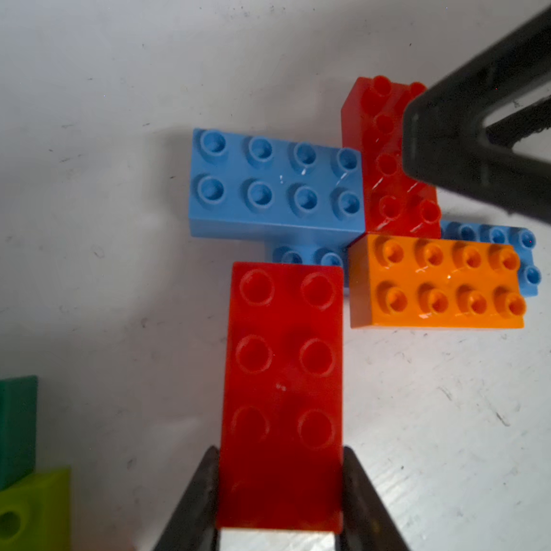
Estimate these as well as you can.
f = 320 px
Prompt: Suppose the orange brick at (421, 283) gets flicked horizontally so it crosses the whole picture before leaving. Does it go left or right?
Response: left

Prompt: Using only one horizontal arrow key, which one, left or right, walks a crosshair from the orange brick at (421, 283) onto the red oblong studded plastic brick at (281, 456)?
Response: left

